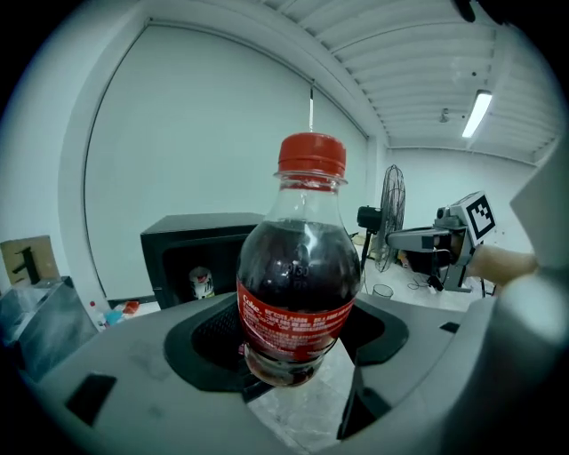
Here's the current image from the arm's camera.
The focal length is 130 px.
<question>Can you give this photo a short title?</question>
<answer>Red-capped soda bottle in a workshop</answer>
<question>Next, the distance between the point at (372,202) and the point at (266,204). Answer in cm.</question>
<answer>Best guess: 217.0 cm.</answer>
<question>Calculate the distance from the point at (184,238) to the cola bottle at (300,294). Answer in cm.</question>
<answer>Roughly 23.6 cm in a straight line.</answer>
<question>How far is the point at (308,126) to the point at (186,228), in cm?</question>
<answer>Looks like 141.1 cm.</answer>
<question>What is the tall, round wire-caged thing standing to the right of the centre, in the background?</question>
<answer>It looks like a black standing fan.</answer>
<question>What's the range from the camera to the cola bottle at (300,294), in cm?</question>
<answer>Approximately 5.7 cm.</answer>
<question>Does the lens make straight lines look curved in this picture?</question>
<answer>Yes, strong fisheye distortion</answer>
